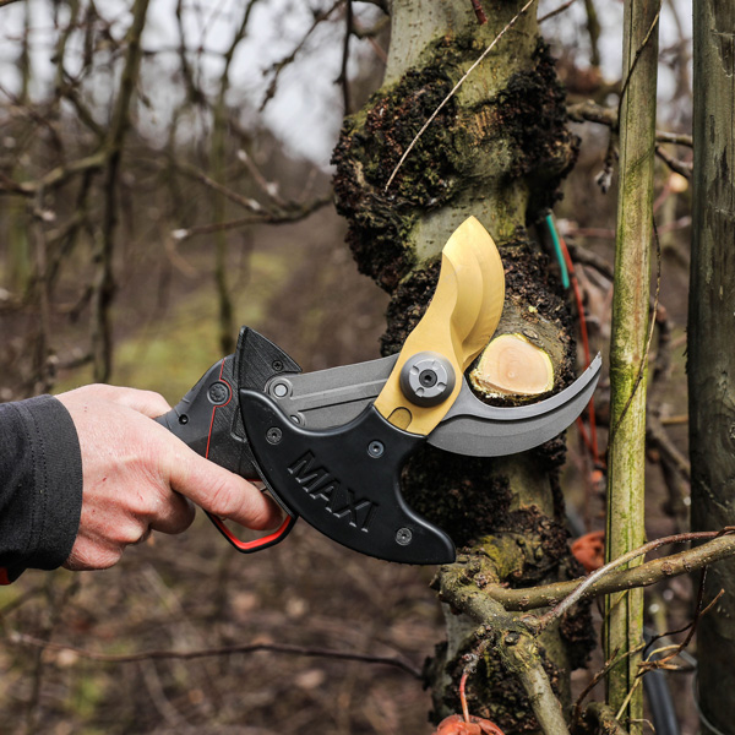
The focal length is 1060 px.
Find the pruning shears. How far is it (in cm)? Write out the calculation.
Location: (370, 415)
Opposite edges: (212, 518), (598, 357)
Span in pixels = √((598 - 212)² + (518 - 357)²) = 418 px
Physical span ≈ 25.6 cm
Depth = focal length × physical span / span in pixels = 1060 × 25.6 / 418 = 64.9 cm
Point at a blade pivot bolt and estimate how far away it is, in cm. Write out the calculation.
Location: (426, 379)
Opposite edges: (401, 377), (455, 379)
Span in pixels = √((455 - 401)² + (379 - 377)²) = 54 px
Physical span ≈ 3.2 cm
Depth = focal length × physical span / span in pixels = 1060 × 3.2 / 54 = 62.8 cm
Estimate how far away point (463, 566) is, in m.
0.629
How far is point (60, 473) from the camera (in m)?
0.659
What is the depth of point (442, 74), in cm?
68.4
